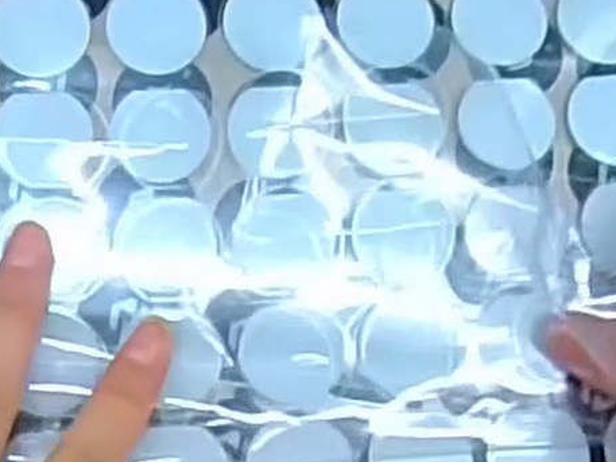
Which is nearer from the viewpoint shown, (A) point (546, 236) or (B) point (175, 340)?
(B) point (175, 340)

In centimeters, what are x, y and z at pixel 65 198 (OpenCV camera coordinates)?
(-5.9, -0.8, 24.7)

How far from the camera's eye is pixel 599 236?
0.27 m

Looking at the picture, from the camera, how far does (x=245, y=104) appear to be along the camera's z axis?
0.844 feet

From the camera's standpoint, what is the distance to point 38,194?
246 millimetres

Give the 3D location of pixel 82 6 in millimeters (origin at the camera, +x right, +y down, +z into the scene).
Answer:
(-56, -57, 254)

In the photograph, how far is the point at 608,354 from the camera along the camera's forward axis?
25.9 cm

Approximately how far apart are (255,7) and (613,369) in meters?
0.12

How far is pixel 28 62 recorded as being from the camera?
250 millimetres

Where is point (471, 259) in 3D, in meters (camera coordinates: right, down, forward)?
(0.039, 0.007, 0.261)

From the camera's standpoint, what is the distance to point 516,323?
263 mm

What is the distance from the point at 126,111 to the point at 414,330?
0.291 ft

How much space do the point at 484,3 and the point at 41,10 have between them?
4.48 inches

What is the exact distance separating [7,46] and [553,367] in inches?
6.14

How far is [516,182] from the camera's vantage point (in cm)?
26.8

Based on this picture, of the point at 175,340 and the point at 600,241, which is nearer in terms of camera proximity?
the point at 175,340

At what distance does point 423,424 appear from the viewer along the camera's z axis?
0.831ft

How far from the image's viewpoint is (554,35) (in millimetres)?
276

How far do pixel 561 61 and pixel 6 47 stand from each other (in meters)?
0.14

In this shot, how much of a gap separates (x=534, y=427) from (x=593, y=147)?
73mm
